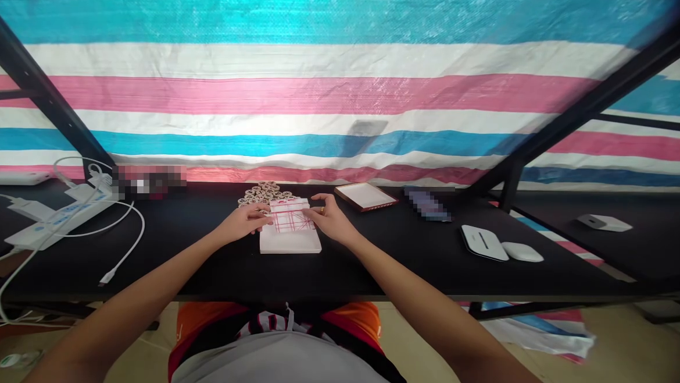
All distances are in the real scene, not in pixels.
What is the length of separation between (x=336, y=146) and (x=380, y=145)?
11.9 centimetres

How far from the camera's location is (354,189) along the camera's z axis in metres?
0.579

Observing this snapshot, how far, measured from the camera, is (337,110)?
389mm

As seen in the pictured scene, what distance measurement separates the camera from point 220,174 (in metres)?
0.466

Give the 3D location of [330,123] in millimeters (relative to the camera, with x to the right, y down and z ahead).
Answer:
(-22, -185, 409)

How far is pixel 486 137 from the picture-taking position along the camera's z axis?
1.964 ft

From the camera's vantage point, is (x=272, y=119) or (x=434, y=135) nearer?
(x=272, y=119)

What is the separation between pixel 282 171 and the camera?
1.665ft

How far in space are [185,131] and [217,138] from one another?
6.6cm

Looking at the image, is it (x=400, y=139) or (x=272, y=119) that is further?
(x=400, y=139)

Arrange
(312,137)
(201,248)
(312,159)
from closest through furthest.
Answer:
(201,248), (312,137), (312,159)

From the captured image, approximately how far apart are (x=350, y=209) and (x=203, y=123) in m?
0.441

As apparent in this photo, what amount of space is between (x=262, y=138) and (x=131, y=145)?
0.333m

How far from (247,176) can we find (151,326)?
93.4cm

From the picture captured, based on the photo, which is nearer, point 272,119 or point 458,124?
point 272,119

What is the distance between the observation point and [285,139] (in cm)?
41.6

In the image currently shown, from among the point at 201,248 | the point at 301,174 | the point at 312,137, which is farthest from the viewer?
the point at 301,174

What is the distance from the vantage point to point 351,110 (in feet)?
1.312

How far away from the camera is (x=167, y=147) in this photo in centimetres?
34.7

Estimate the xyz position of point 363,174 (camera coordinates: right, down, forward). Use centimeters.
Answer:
(6.1, -6.7, 60.9)

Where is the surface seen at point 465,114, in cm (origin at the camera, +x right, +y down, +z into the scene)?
(24.4, -21.2, 51.5)

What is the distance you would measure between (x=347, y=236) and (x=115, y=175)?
58.0cm

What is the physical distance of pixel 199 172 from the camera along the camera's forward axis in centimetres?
44.7
